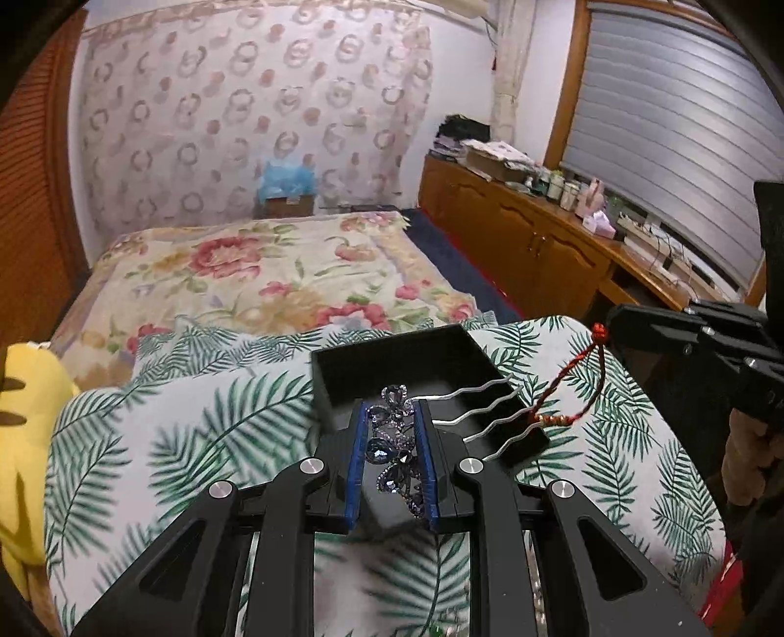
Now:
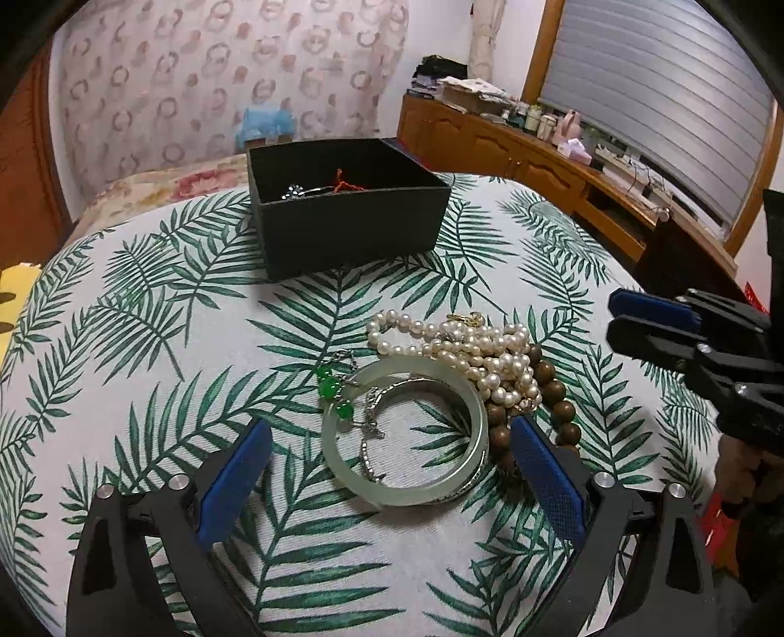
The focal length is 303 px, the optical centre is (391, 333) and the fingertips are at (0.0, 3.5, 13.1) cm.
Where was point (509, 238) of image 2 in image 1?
[574, 430]
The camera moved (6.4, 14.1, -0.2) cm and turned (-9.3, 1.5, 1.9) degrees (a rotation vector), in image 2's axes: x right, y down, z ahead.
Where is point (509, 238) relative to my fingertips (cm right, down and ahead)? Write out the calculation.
In image 1: (574, 430)
Lens distortion: too large to triangulate
Depth ≈ 27.1 cm
Right of the camera ≈ 11.5 cm
Down from the camera ≈ -9.3 cm
Offset = (right, down, depth) - fingertips = (11.5, -9.3, 27.1) - (0.0, 3.5, 13.1) = (11.5, -12.8, 14.0) cm
Between the fingers? no
